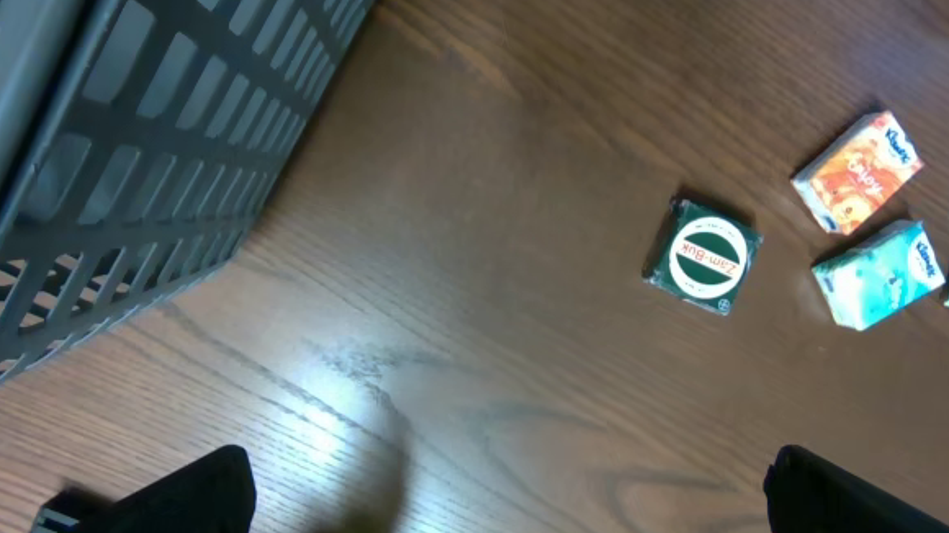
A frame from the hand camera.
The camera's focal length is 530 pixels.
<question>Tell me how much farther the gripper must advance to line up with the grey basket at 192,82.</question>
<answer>~11.4 cm</answer>
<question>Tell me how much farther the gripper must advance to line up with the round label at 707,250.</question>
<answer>~26.7 cm</answer>
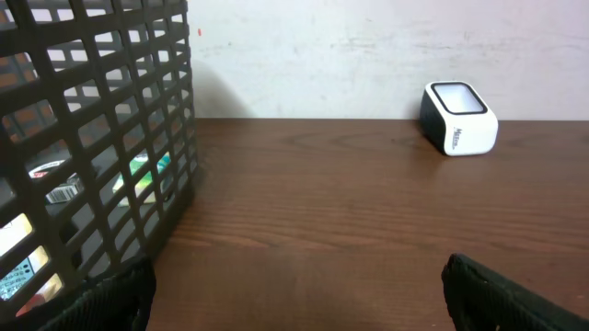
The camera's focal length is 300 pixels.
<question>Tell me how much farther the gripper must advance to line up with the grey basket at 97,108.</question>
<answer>~11.5 cm</answer>
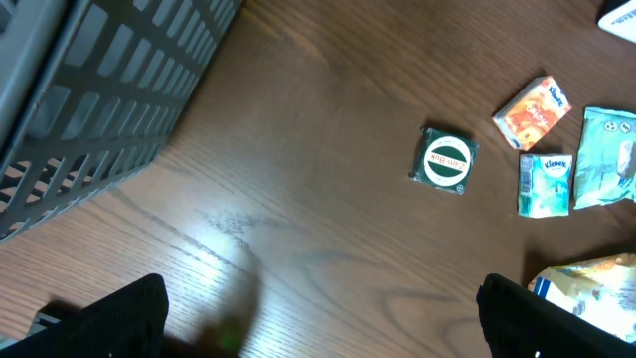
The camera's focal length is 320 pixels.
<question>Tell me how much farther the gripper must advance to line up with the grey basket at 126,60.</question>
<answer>~11.0 cm</answer>
